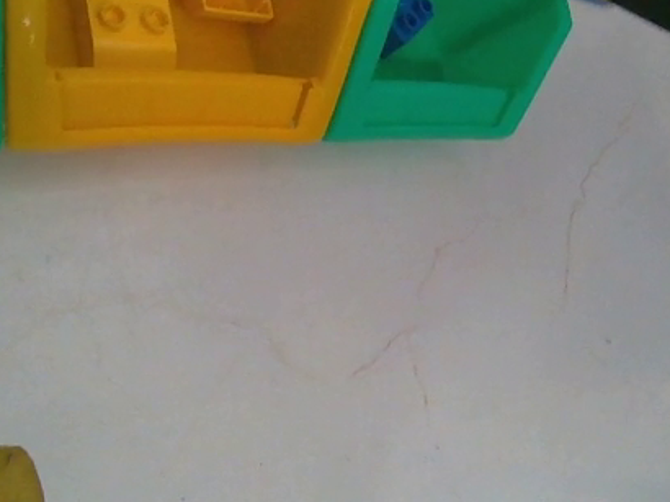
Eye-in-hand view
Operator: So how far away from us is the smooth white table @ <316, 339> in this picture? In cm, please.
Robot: It's about 28.7cm away.
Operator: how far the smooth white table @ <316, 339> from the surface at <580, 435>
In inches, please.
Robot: Best guess: 7.4in.
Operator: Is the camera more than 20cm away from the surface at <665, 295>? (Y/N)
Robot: Y
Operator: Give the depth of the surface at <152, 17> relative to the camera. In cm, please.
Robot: Somewhere near 24.4cm.
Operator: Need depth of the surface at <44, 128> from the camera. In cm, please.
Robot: Somewhere near 20.3cm.
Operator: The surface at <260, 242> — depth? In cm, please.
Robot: It's roughly 28.0cm from the lens.
